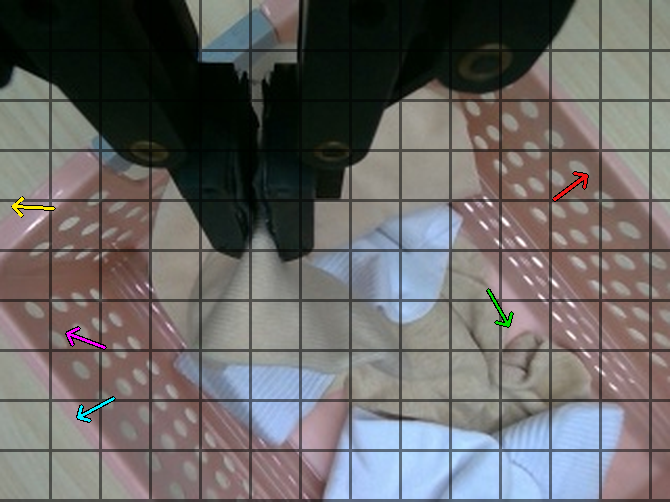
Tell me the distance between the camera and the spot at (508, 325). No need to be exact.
The depth at the spot at (508, 325) is 228 millimeters.
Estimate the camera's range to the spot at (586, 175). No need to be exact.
The distance from the camera to the spot at (586, 175) comes out to 178 millimeters.
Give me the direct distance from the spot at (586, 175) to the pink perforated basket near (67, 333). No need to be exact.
Between the spot at (586, 175) and the pink perforated basket near (67, 333), the distance is 213 millimeters.
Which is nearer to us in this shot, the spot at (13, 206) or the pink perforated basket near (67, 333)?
Of the two, the spot at (13, 206) and the pink perforated basket near (67, 333), the one nearest the camera is the pink perforated basket near (67, 333).
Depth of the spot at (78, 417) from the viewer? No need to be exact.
The camera is separated from the spot at (78, 417) by 156 millimeters.
